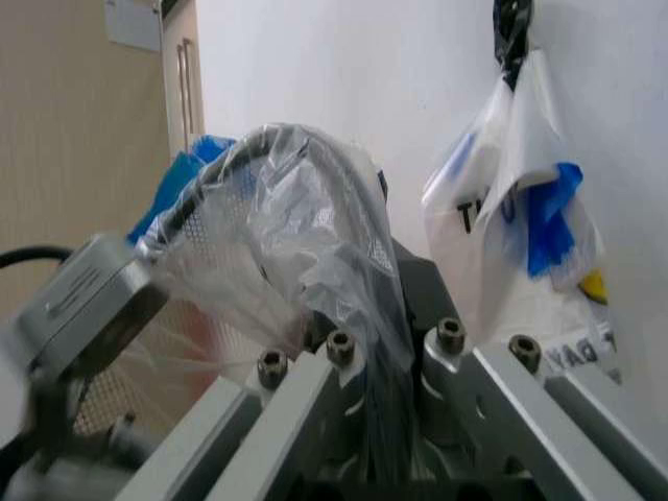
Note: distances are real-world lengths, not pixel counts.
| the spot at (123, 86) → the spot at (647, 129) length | 221.9 cm |
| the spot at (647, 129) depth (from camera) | 33.9 cm |
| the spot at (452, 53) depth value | 46.4 cm |
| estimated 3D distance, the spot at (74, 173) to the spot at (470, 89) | 194.7 cm |
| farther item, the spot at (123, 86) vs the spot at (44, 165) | the spot at (123, 86) |
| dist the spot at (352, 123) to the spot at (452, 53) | 18.5 cm |
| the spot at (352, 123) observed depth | 59.0 cm |
